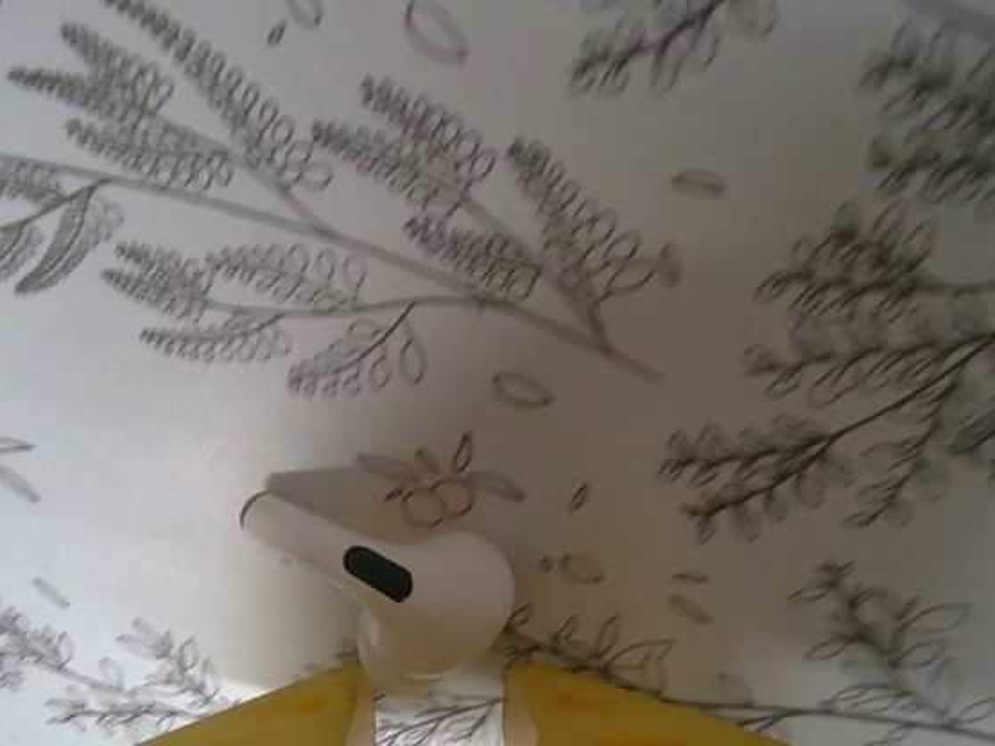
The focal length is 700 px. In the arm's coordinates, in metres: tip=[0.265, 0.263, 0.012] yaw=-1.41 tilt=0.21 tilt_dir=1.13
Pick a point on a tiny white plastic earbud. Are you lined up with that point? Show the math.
Tiny white plastic earbud: at (434, 596)
Where the gripper would land: (443, 691)
Offset right in the picture ~ 0.000 m
Offset up in the picture ~ 0.018 m
Picture right, in the arm's axes = (cos(yaw), sin(yaw)) = (cos(-1.41), sin(-1.41)) = (0.160, -0.987)
Picture up, in the arm's axes = (-sin(yaw), cos(yaw)) = (0.987, 0.160)
Move = offset right * picture right + offset up * picture up = 0.000 * (0.160, -0.987) + 0.018 * (0.987, 0.160) = (0.018, 0.003) m
Target = tip + move = (0.265, 0.263) + (0.018, 0.003) = (0.283, 0.266) m
Length of the move = sqrt(0.018**2 + 0.003**2) = 0.018 m
Lined up (within 0.02 m)? 0.018 < 0.02, so yes
